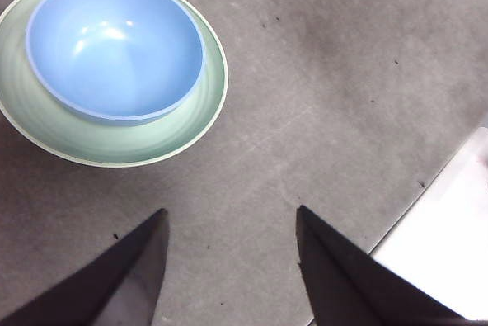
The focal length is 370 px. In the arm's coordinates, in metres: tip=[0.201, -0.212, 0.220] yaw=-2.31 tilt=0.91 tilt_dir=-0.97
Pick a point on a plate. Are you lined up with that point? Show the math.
Plate: pixel (96, 139)
Where the gripper would land, going straight down: (165, 291)
Gap right in the image ≈ -0.068 m
Gap up in the image ≈ 0.111 m
Image right, in the arm's axes = (cos(yaw), sin(yaw)) = (cos(-2.31), sin(-2.31)) = (-0.674, -0.739)
Image up, in the arm's axes = (-sin(yaw), cos(yaw)) = (0.739, -0.674)
Move = gap right × image right + gap up × image up = -0.068 × (-0.674, -0.739) + 0.111 × (0.739, -0.674) = (0.128, -0.025) m
Target = tip + move = (0.201, -0.212) + (0.128, -0.025) = (0.329, -0.237) m
Length of the move = √(0.128² + (-0.025)²) = 0.130 m
Lined up (within 0.02 m)? 0.130 ≥ 0.02, so no
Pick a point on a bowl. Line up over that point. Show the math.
Bowl: pixel (114, 46)
Where the gripper would land, going straight down: (165, 291)
Gap right in the image ≈ -0.067 m
Gap up in the image ≈ 0.208 m
Image right, in the arm's axes = (cos(yaw), sin(yaw)) = (cos(-2.31), sin(-2.31)) = (-0.674, -0.739)
Image up, in the arm's axes = (-sin(yaw), cos(yaw)) = (0.739, -0.674)
Move = gap right × image right + gap up × image up = -0.067 × (-0.674, -0.739) + 0.208 × (0.739, -0.674) = (0.199, -0.091) m
Target = tip + move = (0.201, -0.212) + (0.199, -0.091) = (0.400, -0.303) m
Length of the move = √(0.199² + (-0.091)²) = 0.219 m
Already lined up (within 0.02 m)? 0.219 ≥ 0.02, so no
